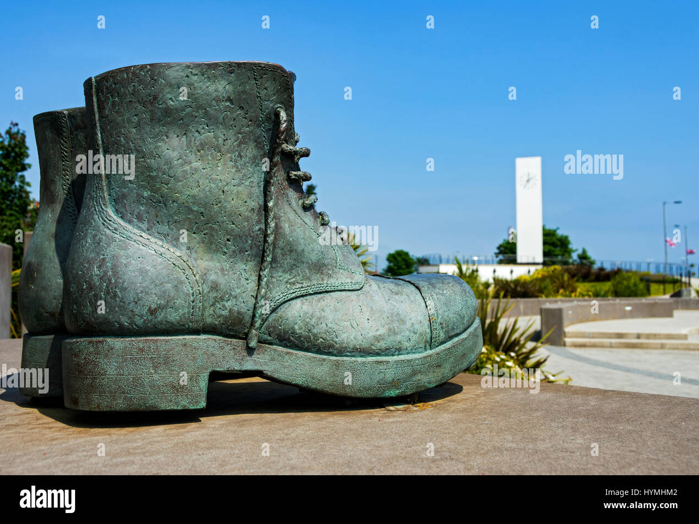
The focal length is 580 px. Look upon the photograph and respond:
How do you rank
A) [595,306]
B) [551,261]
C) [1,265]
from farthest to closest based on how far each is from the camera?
[551,261] → [595,306] → [1,265]

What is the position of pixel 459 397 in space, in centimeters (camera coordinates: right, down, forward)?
(47, 58, 248)

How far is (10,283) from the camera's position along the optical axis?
22.5ft

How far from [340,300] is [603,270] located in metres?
36.7

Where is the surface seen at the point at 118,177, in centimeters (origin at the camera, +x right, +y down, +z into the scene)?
(-80, -29, 201)

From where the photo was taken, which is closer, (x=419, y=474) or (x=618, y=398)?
(x=419, y=474)

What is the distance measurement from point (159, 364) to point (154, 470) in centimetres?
49

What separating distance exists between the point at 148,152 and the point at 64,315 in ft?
2.05

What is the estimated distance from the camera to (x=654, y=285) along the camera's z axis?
109ft

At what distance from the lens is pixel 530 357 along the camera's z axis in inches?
250

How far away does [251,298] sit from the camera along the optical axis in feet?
6.63

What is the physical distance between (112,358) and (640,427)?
1701 millimetres

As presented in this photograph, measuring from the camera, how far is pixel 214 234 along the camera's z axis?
2015mm

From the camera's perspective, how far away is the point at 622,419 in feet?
6.57

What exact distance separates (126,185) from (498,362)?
12.5 ft

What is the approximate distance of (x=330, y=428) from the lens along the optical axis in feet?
6.18

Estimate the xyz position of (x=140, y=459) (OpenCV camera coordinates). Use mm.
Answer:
(-551, 521, 1538)

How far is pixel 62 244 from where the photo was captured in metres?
2.36

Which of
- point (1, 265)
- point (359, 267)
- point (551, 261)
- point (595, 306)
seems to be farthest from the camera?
point (551, 261)

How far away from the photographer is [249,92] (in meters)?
2.03

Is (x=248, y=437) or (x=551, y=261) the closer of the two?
(x=248, y=437)

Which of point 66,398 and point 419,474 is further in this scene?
point 66,398

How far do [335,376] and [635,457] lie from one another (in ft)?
3.14
